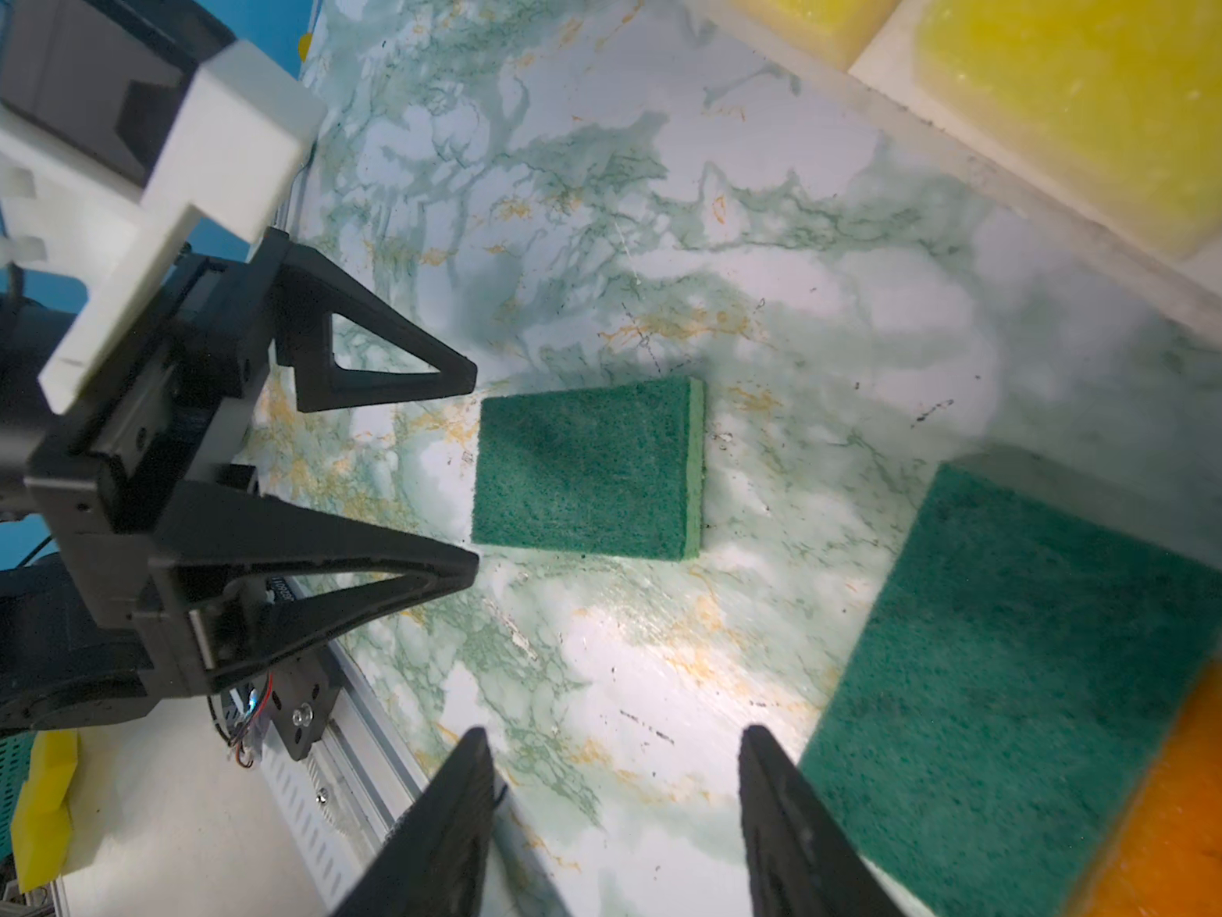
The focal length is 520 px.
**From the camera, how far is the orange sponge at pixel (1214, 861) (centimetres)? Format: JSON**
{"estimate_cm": 12.3}

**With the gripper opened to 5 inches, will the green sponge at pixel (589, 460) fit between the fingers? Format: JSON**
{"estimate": true}

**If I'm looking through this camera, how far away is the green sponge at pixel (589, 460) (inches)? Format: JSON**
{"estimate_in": 9.1}

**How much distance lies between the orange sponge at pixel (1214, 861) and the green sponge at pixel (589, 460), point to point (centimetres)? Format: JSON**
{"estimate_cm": 20.6}

